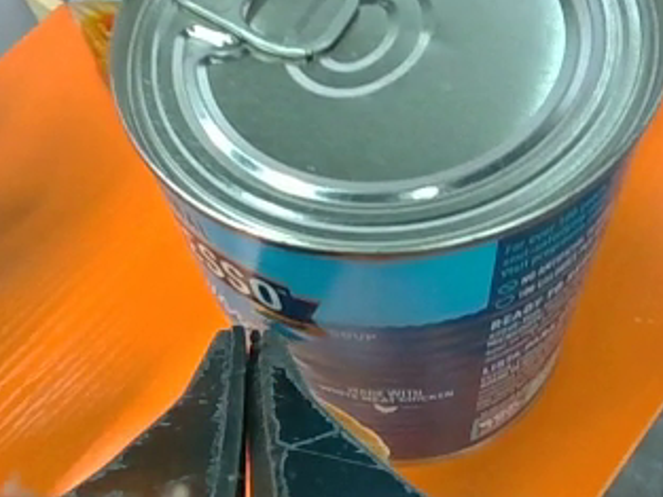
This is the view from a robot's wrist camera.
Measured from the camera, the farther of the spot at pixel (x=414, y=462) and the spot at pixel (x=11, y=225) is the spot at pixel (x=11, y=225).
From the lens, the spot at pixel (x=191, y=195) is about 11.6 cm away.
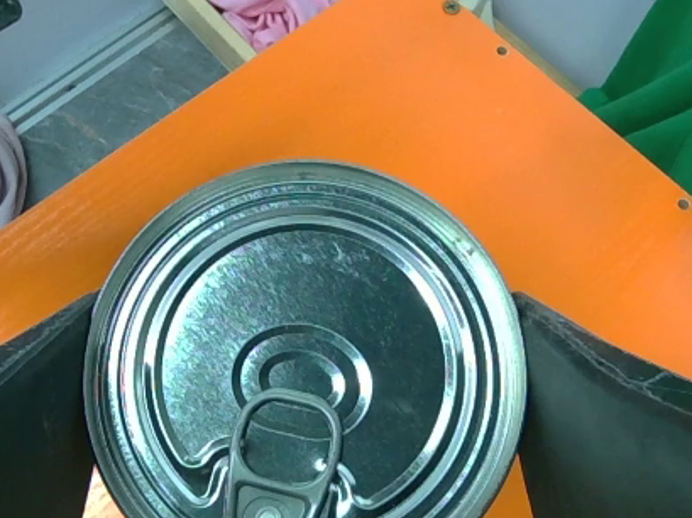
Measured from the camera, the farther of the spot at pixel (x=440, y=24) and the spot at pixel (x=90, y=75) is the spot at pixel (x=90, y=75).
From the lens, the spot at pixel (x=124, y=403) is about 11.7 cm away.
